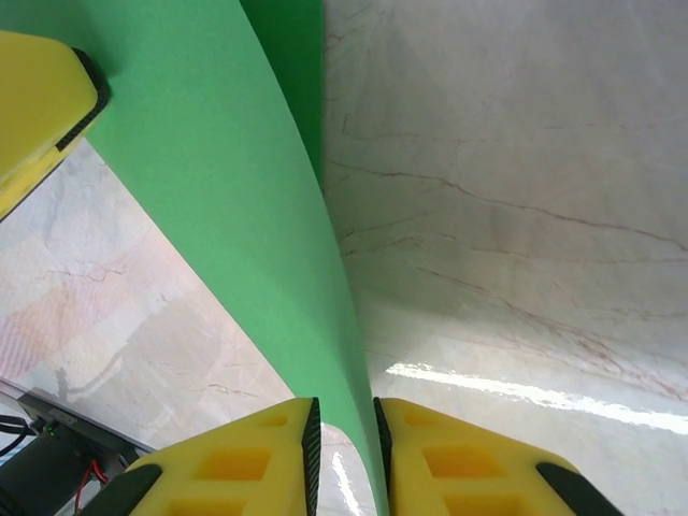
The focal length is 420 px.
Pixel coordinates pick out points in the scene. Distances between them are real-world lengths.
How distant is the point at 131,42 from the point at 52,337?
26.4cm

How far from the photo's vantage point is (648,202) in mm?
73

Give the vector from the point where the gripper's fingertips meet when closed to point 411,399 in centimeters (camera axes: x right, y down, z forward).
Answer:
(2.1, 0.9, 3.9)

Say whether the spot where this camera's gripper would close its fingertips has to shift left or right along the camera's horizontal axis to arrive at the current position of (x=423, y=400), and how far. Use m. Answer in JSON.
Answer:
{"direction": "right", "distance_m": 0.024}

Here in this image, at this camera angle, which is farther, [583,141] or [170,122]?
[170,122]

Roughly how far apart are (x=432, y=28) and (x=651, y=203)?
1.95 inches

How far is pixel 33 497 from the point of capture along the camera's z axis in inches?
13.43

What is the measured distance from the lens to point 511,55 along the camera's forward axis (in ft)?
0.237

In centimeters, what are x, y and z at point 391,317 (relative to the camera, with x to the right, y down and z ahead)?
(1.5, 1.6, 11.8)

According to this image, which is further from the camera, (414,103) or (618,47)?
(414,103)

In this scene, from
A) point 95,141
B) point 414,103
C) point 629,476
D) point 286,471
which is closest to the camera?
point 286,471

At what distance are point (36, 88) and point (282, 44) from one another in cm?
5.6

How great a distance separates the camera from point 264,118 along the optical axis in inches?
3.86

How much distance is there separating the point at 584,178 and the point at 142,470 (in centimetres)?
8.8

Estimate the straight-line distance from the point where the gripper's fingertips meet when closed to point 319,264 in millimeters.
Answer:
41

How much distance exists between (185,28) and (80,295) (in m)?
0.183

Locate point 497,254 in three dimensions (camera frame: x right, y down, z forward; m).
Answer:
(0.035, -0.001, 0.092)

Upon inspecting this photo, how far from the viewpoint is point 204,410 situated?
0.723ft

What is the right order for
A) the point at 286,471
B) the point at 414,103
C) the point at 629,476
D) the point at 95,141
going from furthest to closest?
the point at 95,141 → the point at 629,476 → the point at 414,103 → the point at 286,471

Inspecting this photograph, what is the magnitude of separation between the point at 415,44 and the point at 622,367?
80 mm

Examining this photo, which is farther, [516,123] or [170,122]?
[170,122]

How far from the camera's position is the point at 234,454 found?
7.1 cm

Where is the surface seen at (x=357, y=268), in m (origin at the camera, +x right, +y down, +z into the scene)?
(0.005, 0.002, 0.115)

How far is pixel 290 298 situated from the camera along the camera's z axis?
0.130 metres

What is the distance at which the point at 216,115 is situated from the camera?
0.104 metres

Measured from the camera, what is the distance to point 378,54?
0.083 metres

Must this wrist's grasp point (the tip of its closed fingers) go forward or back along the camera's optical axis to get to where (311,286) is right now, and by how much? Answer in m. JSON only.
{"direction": "forward", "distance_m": 0.029}
